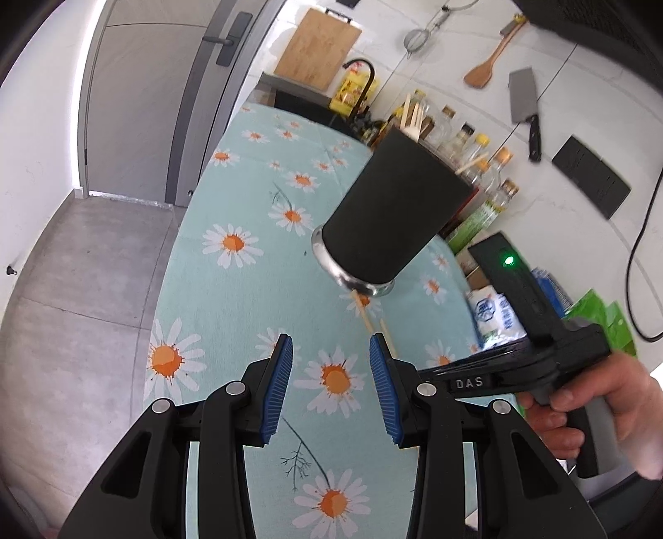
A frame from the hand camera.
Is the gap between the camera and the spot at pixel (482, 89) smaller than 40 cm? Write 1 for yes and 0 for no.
0
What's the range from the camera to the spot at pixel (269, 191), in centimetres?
32.7 cm from the camera.
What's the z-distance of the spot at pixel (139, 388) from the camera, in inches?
Somewhere near 28.4 in.
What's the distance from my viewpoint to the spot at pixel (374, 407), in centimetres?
20.2 cm, roughly.
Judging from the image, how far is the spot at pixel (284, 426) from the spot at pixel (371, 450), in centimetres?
Estimated: 7.6 cm.
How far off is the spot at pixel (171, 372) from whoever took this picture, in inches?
5.6 in or so.
